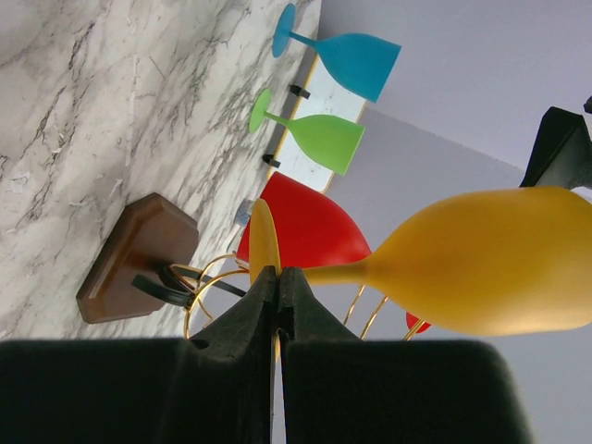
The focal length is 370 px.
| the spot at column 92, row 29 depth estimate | 8.2 inches |
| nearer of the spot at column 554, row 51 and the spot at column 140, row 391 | The spot at column 140, row 391 |
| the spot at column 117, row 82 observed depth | 9.8 inches |
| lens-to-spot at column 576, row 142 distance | 8.7 inches |
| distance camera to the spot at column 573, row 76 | 24.5 inches |
